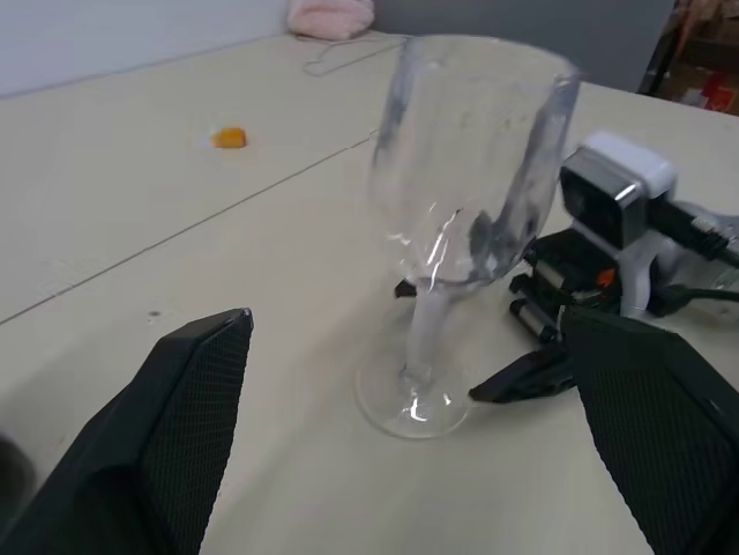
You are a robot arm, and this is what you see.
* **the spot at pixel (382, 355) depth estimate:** 0.274 m
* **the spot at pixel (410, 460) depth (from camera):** 0.225 m
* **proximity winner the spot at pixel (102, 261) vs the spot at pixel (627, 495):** the spot at pixel (627, 495)
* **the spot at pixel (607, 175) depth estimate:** 0.214 m
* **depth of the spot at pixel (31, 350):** 0.263 m
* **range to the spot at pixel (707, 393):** 0.064 m
